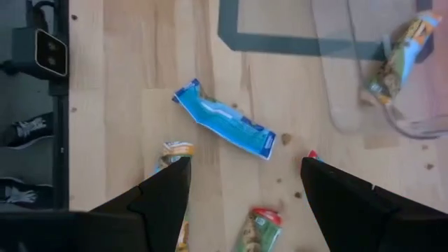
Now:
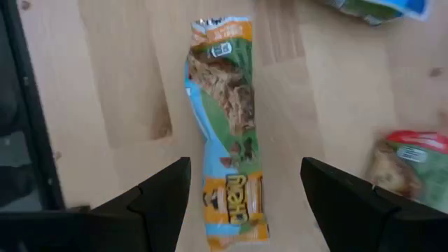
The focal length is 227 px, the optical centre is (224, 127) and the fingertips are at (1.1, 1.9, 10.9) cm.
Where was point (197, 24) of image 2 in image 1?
[166, 144]
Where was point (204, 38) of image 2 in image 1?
[168, 151]
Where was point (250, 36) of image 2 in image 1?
[192, 152]
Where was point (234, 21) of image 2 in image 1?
[186, 144]
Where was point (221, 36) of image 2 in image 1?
[177, 151]
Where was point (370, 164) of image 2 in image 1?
[244, 223]
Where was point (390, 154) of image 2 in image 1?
[252, 219]
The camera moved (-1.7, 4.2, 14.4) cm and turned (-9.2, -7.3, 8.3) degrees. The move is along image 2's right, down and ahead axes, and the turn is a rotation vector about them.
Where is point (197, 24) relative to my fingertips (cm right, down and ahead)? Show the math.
Match in image 1: (166, 144)
Lens distortion: small
Without the rotation = (166, 144) rotated by (9.2, 7.3, -8.3) degrees = (196, 114)
Disparity in y = 114 - 24 = 90 px
Pixels from centre = 114 - 127 = -13 px
Depth = (focal length * move down - pixels from centre * move ahead) / disparity = (227 * 4.2 - (-13) * 14.4) / 90 = (953.4 - (-187.2)) / 90 = 1140.6 / 90 = 12.7 cm
Right of the camera = (x - centre x) * depth / focal length = (197 - 224) * 12.7 / 227 = -1.5 cm
Down from the camera = (y - centre y) * depth / focal length = (24 - 127) * 12.7 / 227 = -5.8 cm
Offset = (right, down, depth) - fingertips = (-1.5, -5.8, 12.7) - (1.1, 1.9, 10.9) = (-2.6, -7.7, 1.8) cm
Between the fingers? no
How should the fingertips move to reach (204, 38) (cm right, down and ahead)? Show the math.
Match in image 1: (168, 151)
Lens distortion: small
Without the rotation = (168, 151) rotated by (9.2, 7.3, -8.3) degrees = (199, 120)
Disparity in y = 120 - 38 = 82 px
Pixels from centre = 120 - 127 = -7 px
Depth = (focal length * move down - pixels from centre * move ahead) / disparity = (227 * 4.2 - (-7) * 14.4) / 82 = (953.4 - (-100.8)) / 82 = 1054.2 / 82 = 12.9 cm
Right of the camera = (x - centre x) * depth / focal length = (204 - 224) * 12.9 / 227 = -1.1 cm
Down from the camera = (y - centre y) * depth / focal length = (38 - 127) * 12.9 / 227 = -5.1 cm
Offset = (right, down, depth) - fingertips = (-1.1, -5.1, 12.9) - (1.1, 1.9, 10.9) = (-2.2, -7.0, 2.0) cm
Between the fingers? no
